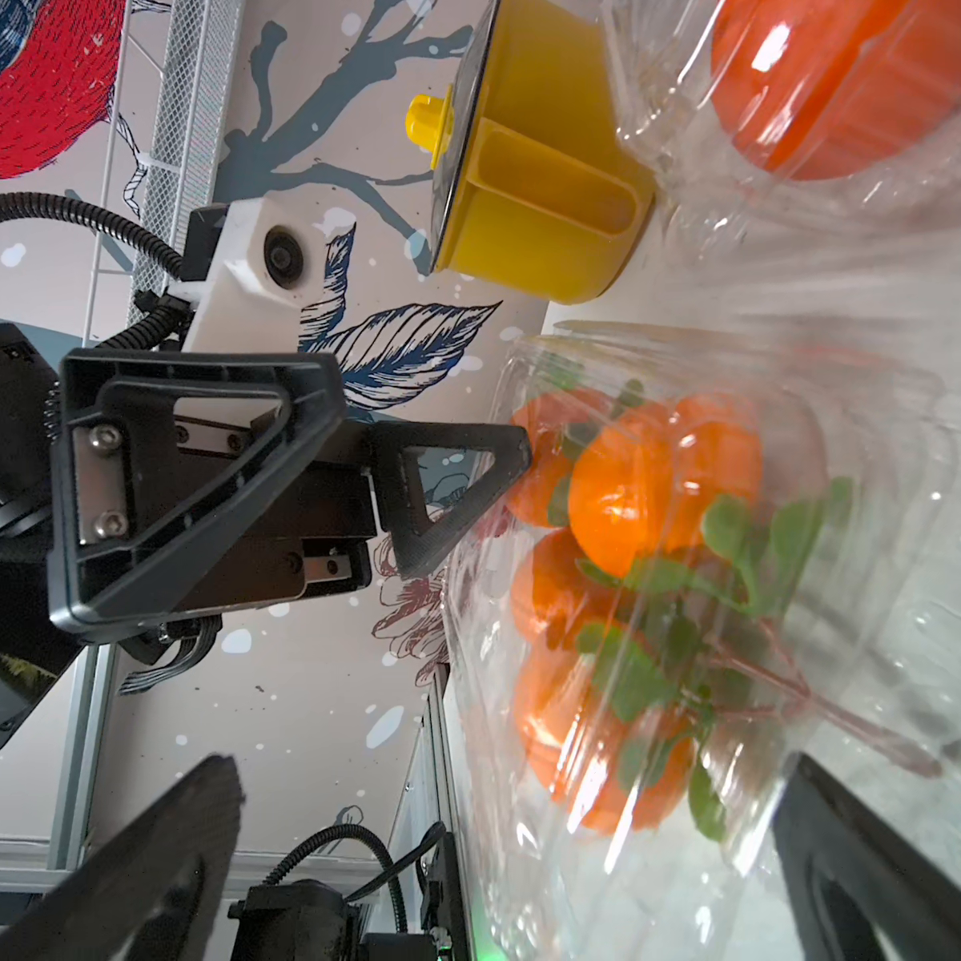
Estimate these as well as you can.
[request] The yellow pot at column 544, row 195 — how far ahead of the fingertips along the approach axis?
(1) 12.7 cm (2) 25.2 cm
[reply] (2)
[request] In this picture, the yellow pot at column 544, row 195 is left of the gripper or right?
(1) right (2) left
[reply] (1)
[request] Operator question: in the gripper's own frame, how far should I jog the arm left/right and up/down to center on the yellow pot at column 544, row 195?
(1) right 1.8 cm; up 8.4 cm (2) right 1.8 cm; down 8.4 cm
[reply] (1)
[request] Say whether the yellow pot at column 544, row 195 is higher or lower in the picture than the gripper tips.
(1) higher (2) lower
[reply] (1)
